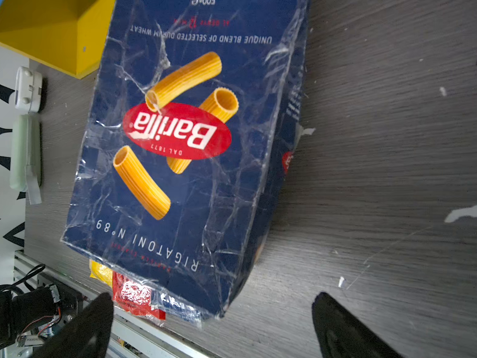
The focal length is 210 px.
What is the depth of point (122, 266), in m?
0.143
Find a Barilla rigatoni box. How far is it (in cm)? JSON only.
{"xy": [188, 145], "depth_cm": 13.8}
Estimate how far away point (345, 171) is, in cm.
15.8
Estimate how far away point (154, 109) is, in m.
0.149
